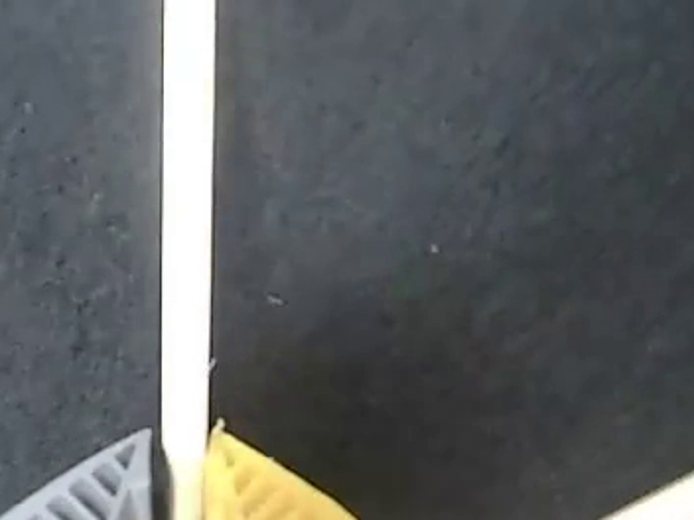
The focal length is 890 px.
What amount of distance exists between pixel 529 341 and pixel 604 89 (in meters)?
0.03

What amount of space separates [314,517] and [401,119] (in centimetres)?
5.1

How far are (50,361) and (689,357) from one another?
88 millimetres

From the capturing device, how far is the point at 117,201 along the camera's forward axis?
0.11 metres

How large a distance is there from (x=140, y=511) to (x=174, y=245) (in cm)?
3.5

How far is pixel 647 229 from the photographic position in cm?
12.6

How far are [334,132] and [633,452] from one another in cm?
6.4

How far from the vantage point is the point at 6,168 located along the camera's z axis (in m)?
0.11

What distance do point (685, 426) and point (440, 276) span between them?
43 mm

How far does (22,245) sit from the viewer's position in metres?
0.11

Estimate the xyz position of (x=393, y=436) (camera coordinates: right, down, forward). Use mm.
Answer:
(7, 25, 128)

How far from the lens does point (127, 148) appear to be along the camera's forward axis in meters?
0.11

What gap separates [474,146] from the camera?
0.12 metres

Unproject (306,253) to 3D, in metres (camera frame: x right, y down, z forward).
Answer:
(-0.005, -0.001, 0.119)

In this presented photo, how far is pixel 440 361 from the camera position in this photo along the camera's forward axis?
12.6 centimetres

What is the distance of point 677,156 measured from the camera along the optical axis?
4.89 inches

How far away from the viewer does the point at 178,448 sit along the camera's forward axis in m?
0.12

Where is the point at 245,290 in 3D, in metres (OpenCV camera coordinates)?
(-0.013, 0.004, 0.119)
